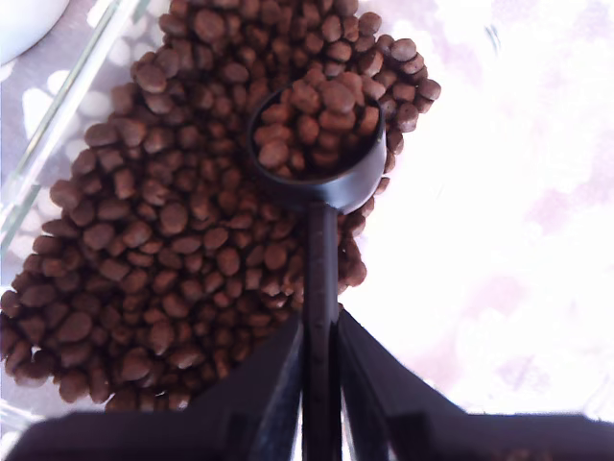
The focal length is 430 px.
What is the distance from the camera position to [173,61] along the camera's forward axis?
13.4cm

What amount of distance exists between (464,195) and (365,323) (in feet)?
0.27

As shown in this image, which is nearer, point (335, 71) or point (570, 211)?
point (335, 71)

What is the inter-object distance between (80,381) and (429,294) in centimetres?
15.8

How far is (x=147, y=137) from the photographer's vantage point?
13.7 cm

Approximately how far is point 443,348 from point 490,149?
0.344ft

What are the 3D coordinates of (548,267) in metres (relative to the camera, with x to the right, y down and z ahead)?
(0.127, 0.019, 0.237)

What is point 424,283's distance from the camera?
0.22m

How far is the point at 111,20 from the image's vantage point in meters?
0.12

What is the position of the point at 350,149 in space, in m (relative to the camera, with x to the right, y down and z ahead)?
(0.012, -0.027, 0.139)

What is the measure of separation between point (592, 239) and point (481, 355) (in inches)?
3.57

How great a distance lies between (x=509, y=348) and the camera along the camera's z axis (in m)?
0.24

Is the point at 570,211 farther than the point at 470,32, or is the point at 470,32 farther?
the point at 570,211

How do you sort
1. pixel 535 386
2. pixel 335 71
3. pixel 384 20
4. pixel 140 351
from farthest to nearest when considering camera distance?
1. pixel 535 386
2. pixel 384 20
3. pixel 335 71
4. pixel 140 351

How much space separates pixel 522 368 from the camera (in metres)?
0.24

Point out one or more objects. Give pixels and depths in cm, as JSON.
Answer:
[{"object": "black spoon", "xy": [317, 155], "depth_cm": 13.9}]

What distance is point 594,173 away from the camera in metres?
0.24

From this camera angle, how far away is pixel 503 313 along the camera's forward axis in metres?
0.23
